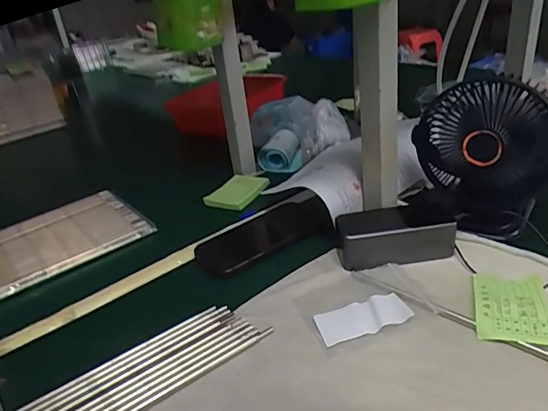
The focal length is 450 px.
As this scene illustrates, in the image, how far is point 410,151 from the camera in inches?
24.53

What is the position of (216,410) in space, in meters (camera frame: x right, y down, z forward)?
(-0.049, 0.176, 0.387)

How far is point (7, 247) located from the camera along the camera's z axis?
0.667 metres

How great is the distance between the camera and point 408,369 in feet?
1.295

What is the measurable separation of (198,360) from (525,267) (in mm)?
358

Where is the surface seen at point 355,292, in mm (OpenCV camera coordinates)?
(87, 93, 485)

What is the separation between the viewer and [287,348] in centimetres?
43.7

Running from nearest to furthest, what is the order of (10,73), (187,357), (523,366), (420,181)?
1. (523,366)
2. (187,357)
3. (420,181)
4. (10,73)

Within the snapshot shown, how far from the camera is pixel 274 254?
22.15 inches

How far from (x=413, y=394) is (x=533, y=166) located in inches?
11.59

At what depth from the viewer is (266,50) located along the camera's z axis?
219.2 centimetres

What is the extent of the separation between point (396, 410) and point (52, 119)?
1.306m

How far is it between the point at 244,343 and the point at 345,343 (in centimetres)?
9.8

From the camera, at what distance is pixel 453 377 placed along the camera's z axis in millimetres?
380

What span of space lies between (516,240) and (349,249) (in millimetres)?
201

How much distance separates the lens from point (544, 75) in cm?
98.7

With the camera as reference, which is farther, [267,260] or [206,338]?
[267,260]

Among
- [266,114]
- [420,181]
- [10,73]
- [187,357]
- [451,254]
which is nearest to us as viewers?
[187,357]

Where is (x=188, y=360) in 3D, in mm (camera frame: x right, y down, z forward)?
(-82, 149, 436)

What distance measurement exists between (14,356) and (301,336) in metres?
0.305

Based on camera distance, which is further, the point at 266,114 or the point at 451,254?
the point at 266,114

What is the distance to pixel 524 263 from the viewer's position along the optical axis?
1.625 ft

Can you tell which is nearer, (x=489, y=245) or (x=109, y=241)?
(x=489, y=245)
